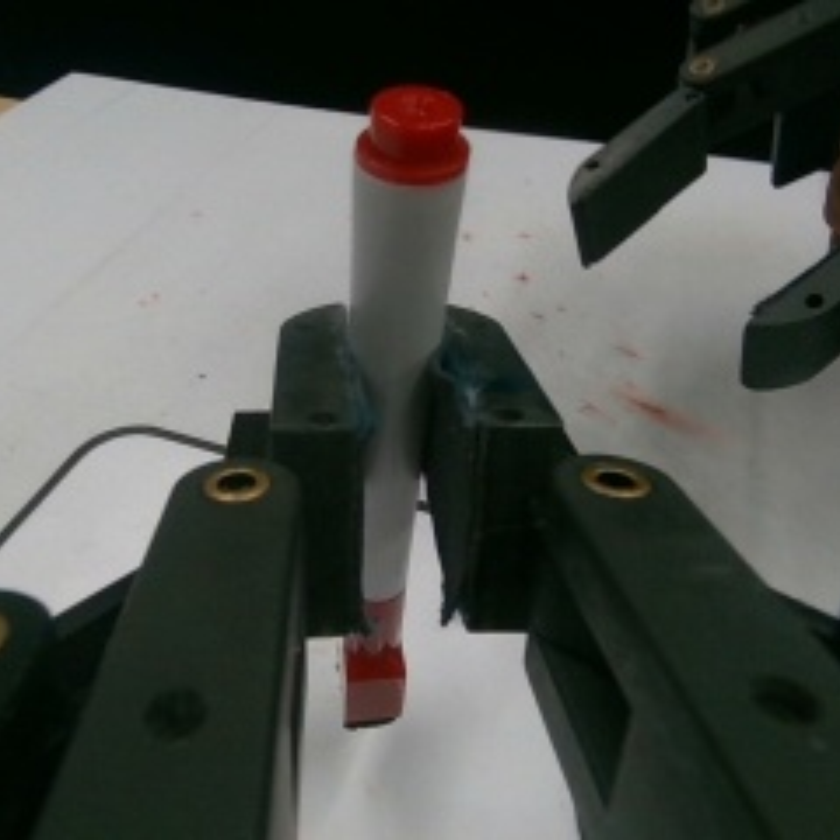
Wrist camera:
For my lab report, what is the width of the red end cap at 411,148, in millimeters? about 11 mm
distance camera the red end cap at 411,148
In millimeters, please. about 81 mm
